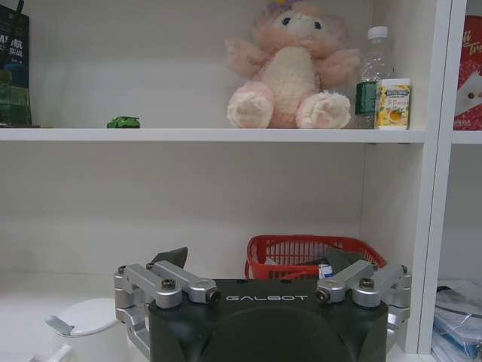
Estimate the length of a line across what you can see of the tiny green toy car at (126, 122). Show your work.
Actual size ≈ 5.0 cm
Opposite edges: (111, 122), (139, 122)
Apparent size = 139 − 111 = 28 px
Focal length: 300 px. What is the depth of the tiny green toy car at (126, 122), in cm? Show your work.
Depth = focal length × actual size ÷ apparent size = 300 × 5.0 ÷ 28 = 53.6 cm
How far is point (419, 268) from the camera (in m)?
0.447
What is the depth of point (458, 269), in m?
0.687
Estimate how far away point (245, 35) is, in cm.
64.1
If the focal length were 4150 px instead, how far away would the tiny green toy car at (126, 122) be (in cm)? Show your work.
Depth = focal length × actual size ÷ apparent size = 4150 × 5.0 ÷ 28 = 741.1 cm
